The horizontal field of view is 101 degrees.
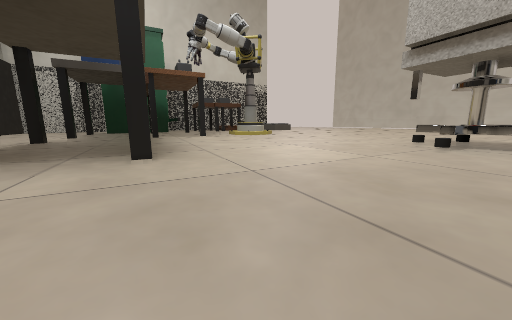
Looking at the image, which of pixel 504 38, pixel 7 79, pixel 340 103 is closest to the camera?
pixel 504 38

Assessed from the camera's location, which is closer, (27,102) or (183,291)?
(183,291)

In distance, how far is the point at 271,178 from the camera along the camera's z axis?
585mm

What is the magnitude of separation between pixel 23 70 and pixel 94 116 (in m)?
2.733

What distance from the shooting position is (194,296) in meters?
0.188

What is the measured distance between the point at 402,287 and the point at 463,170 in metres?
0.700

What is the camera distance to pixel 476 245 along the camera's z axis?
0.860 ft

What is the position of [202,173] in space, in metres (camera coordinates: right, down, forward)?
(-0.163, 0.041, 0.649)

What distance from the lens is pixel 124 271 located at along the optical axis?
220 millimetres

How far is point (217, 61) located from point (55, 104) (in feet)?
10.327

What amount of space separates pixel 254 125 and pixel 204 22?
1.241 m

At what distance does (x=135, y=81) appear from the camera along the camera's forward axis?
0.856m

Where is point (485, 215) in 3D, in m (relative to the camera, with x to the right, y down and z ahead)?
(0.373, 0.090, 0.346)

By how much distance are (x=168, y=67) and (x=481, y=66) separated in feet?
15.427

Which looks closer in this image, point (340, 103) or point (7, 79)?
point (7, 79)

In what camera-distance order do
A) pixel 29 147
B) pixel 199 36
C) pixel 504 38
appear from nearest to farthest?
pixel 504 38 → pixel 29 147 → pixel 199 36

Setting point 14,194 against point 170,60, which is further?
point 170,60

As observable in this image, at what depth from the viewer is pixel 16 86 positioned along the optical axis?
3.481 meters

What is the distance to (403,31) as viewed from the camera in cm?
512.0

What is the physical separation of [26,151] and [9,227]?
1.306 m

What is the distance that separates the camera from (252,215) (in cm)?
35.2

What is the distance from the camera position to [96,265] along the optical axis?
0.755 feet

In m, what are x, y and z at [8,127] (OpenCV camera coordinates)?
(-3.743, -0.491, 3.213)
